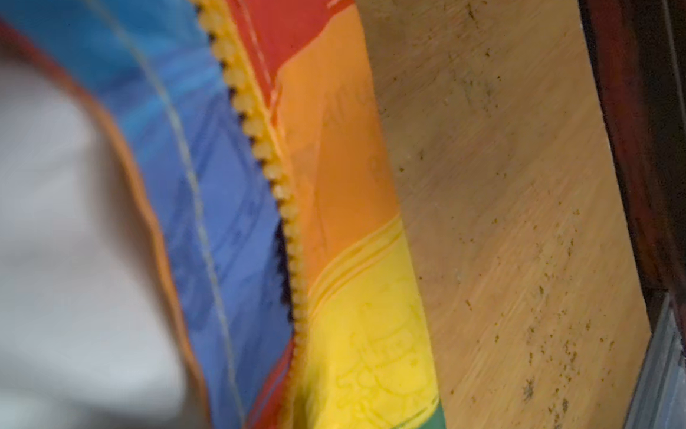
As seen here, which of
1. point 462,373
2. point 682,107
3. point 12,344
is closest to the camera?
point 12,344

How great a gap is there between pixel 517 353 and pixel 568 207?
10.8 cm

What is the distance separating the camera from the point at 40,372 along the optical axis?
0.059m

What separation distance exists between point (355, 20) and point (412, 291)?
2.97 inches

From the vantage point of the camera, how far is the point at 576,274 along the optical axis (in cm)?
28.8

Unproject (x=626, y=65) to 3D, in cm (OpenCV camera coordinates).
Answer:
(22.2, -10.9, 37.6)

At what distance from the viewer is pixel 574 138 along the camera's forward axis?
30.1cm

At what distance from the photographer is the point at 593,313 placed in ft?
0.995

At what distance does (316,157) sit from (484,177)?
0.137 meters

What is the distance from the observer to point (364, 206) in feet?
0.388

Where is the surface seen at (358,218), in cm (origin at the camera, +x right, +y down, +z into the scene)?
(0.4, 0.1, 11.7)

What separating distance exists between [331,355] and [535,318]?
17.1 centimetres

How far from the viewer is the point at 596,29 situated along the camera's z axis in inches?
14.80

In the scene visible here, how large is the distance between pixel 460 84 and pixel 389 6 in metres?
0.053

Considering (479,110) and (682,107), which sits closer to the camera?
(479,110)

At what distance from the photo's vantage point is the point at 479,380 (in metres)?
0.196

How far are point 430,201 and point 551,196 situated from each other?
124 millimetres

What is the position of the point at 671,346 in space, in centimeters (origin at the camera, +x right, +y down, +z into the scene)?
(30.0, 11.8, 41.6)

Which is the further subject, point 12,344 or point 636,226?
point 636,226

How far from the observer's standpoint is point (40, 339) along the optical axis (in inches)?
2.27

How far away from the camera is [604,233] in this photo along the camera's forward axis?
0.327 meters

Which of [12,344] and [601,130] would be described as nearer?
[12,344]

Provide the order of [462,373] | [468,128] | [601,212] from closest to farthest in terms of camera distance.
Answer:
[462,373] → [468,128] → [601,212]
